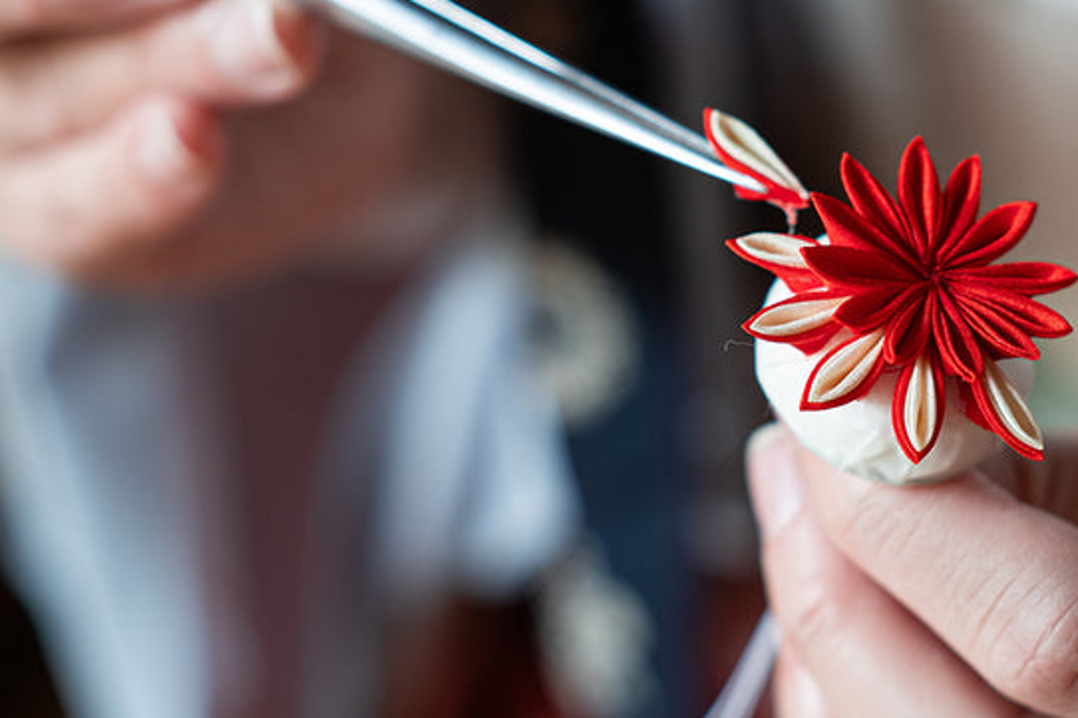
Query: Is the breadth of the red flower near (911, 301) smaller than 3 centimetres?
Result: no
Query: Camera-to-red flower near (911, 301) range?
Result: 20.2 centimetres
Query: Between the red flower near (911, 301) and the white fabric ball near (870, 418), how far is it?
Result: 1.5 centimetres
